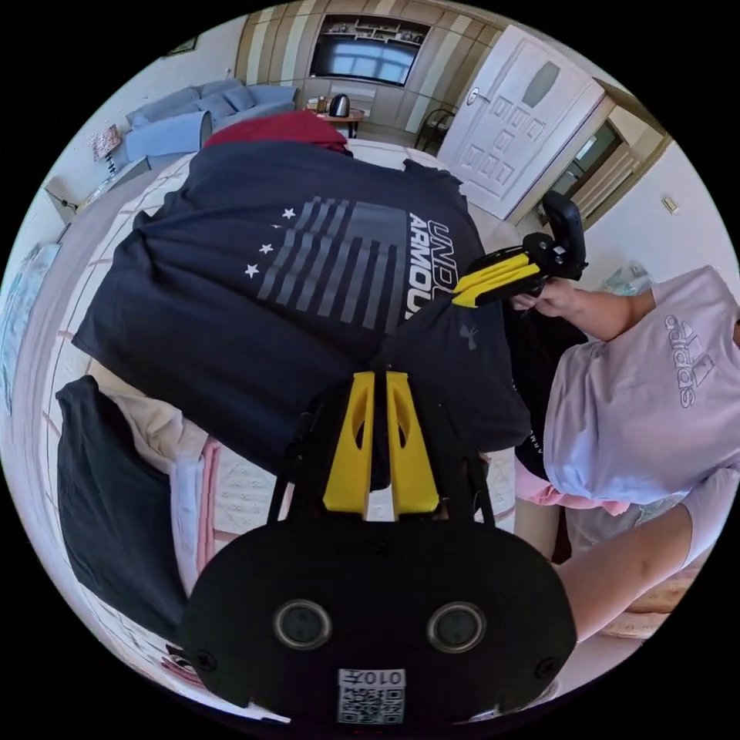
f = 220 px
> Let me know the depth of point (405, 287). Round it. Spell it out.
Twenty-seven centimetres.
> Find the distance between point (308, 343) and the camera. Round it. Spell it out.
Twenty-two centimetres.
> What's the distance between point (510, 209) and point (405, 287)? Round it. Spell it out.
Two hundred thirty-three centimetres.
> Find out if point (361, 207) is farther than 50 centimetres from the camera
No.
